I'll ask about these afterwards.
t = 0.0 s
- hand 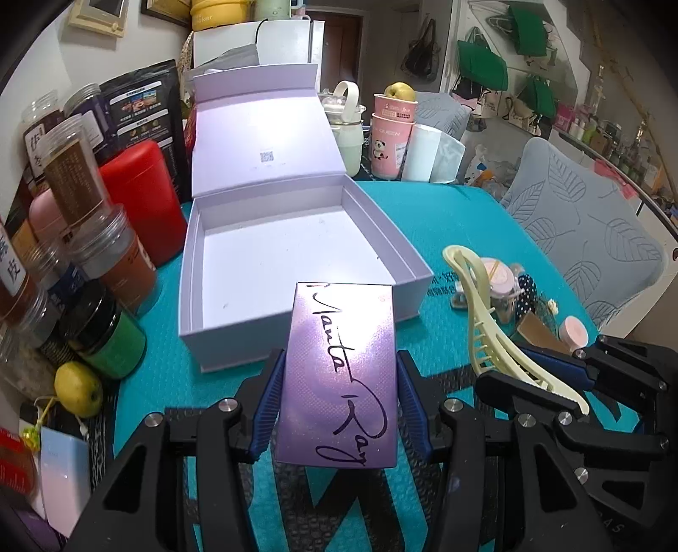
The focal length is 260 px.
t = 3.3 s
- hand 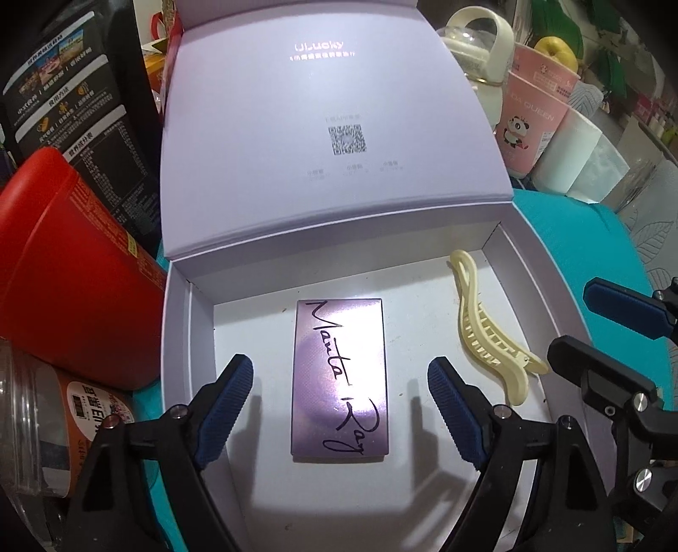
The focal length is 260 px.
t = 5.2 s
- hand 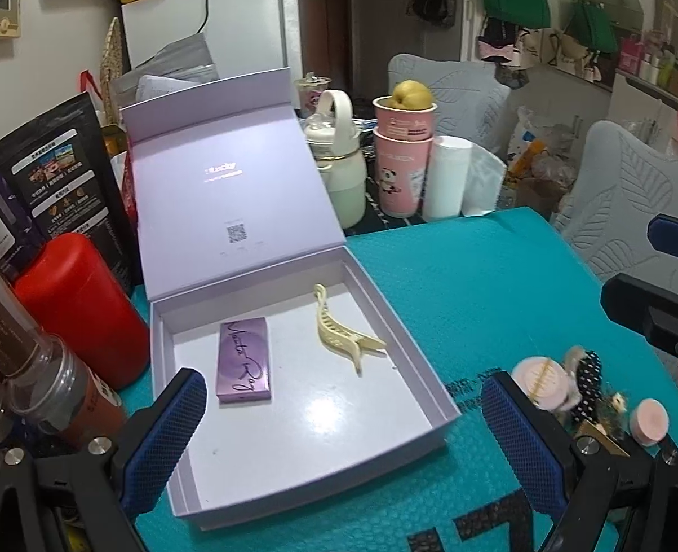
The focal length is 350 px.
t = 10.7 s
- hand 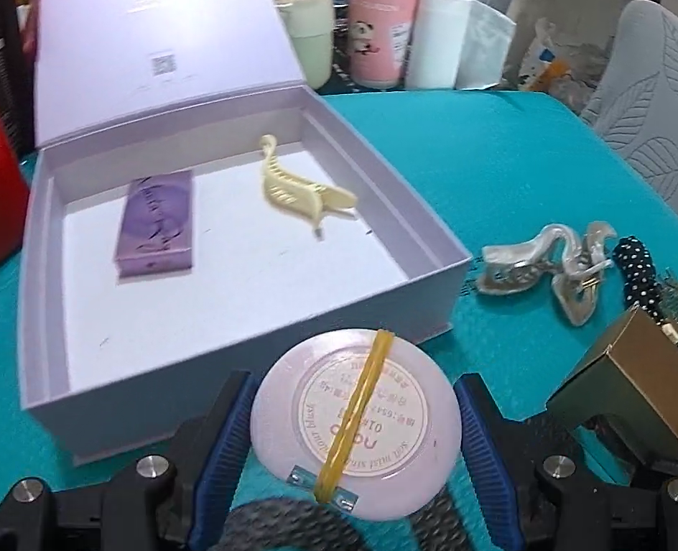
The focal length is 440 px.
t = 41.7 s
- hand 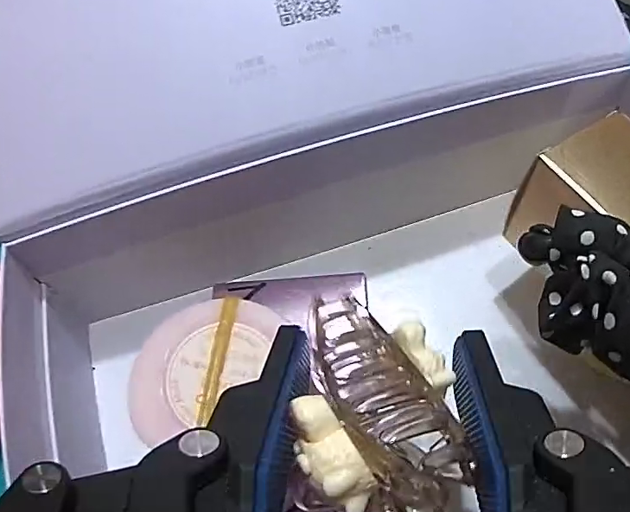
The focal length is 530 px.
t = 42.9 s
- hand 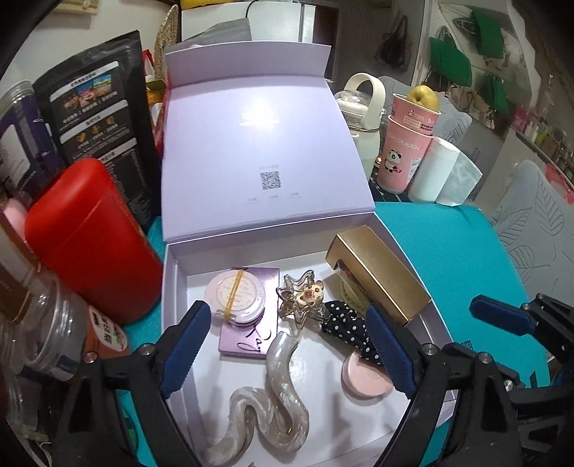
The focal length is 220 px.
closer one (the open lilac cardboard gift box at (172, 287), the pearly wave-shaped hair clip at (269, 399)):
The pearly wave-shaped hair clip.
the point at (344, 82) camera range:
2.53 m.
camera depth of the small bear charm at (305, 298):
0.18 m.
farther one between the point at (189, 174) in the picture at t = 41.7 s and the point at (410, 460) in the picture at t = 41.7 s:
The point at (189, 174) in the picture at t = 41.7 s.
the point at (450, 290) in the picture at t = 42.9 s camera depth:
0.23 m.
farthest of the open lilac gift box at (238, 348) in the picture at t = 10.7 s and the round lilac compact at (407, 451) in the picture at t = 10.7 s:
The open lilac gift box.
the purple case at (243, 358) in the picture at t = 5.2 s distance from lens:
0.32 m.
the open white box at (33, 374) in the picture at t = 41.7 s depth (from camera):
0.14 m.
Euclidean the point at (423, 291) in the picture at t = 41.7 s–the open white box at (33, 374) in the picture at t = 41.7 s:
0.13 m.
